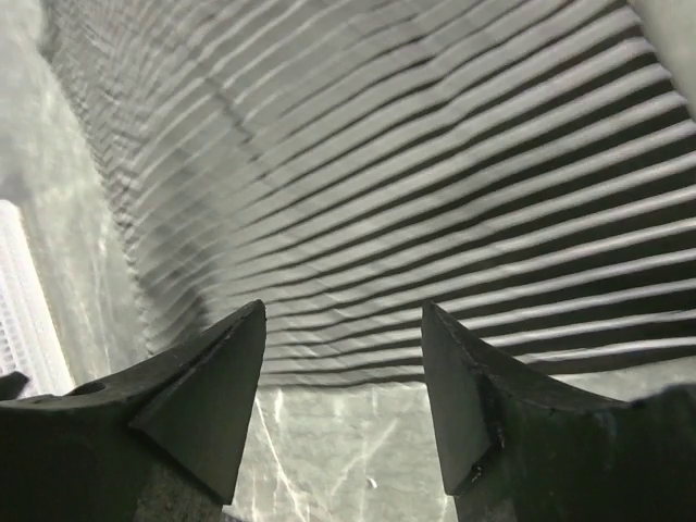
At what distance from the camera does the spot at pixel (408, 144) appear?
19.5 centimeters
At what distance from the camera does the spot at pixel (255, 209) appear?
27.0 centimeters
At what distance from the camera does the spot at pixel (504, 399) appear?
6.8 centimeters
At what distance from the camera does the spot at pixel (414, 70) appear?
18.6 centimeters
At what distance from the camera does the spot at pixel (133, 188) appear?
36.0 centimeters
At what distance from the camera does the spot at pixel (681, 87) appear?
13.3 centimeters
